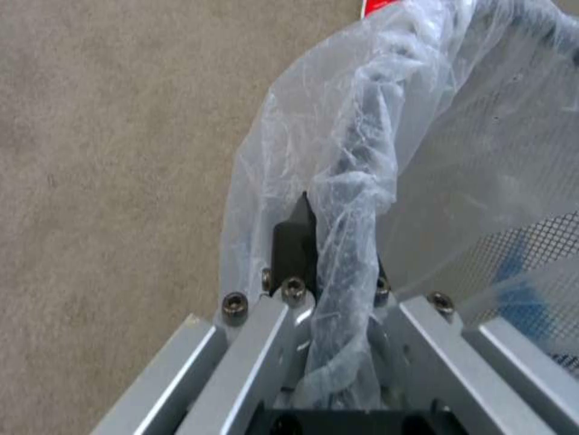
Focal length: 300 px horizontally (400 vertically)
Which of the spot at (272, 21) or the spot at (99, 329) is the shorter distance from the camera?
The spot at (99, 329).
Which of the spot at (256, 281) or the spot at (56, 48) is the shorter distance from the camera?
The spot at (256, 281).
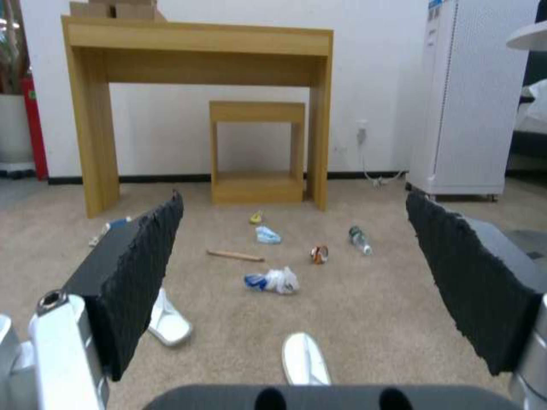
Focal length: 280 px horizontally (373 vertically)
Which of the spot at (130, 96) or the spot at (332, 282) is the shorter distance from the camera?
The spot at (332, 282).
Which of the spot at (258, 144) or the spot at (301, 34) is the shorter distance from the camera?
The spot at (301, 34).
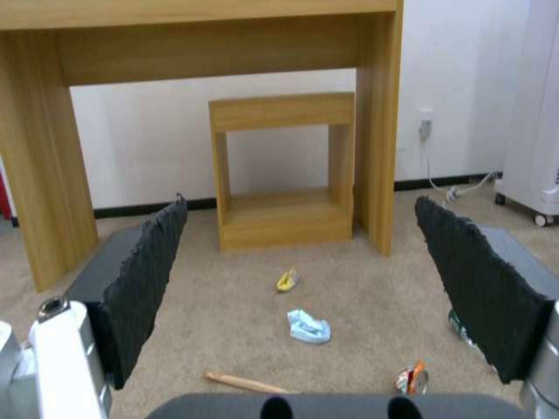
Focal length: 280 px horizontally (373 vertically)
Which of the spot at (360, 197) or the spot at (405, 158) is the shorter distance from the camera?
The spot at (360, 197).
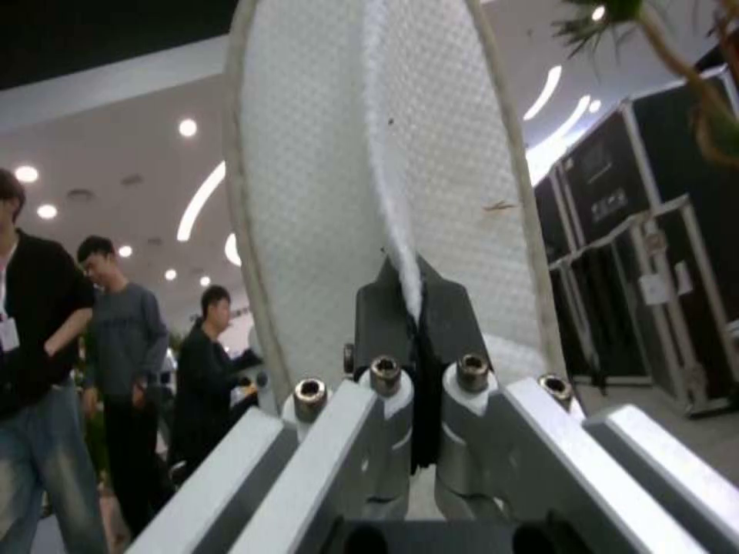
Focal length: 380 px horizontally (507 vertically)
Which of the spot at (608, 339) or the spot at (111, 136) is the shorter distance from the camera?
The spot at (608, 339).
